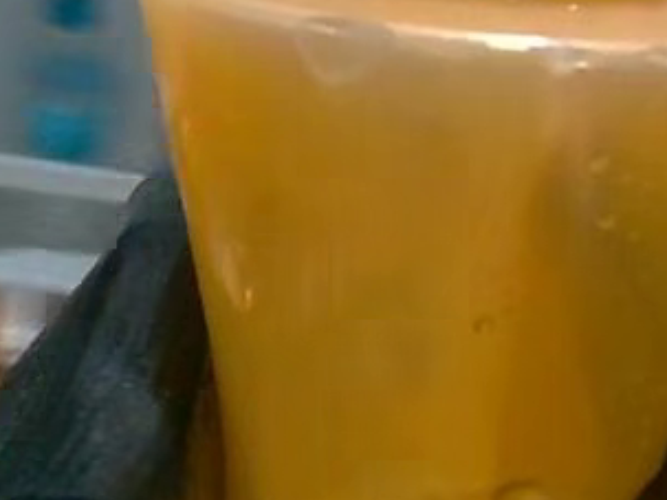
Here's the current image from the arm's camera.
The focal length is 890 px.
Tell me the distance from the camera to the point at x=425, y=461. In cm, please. 6cm
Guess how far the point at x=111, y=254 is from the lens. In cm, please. 7cm
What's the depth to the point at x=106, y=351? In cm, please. 6cm
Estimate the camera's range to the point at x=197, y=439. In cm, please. 6cm
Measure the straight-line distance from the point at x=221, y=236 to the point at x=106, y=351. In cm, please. 1cm
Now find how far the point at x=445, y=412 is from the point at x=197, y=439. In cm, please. 2cm
